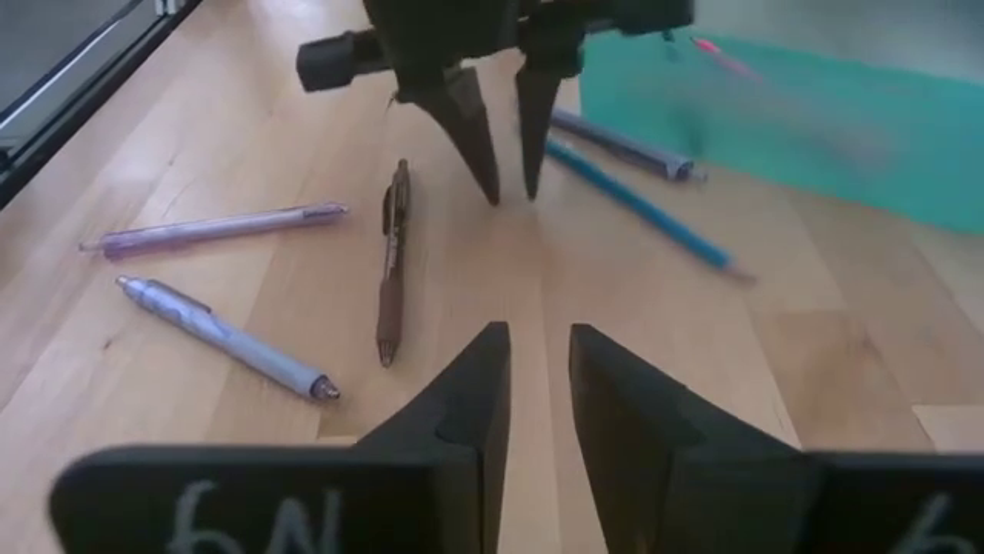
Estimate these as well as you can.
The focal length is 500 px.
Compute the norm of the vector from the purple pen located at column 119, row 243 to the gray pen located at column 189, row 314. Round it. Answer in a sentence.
Between the purple pen located at column 119, row 243 and the gray pen located at column 189, row 314, the distance is 8 cm.
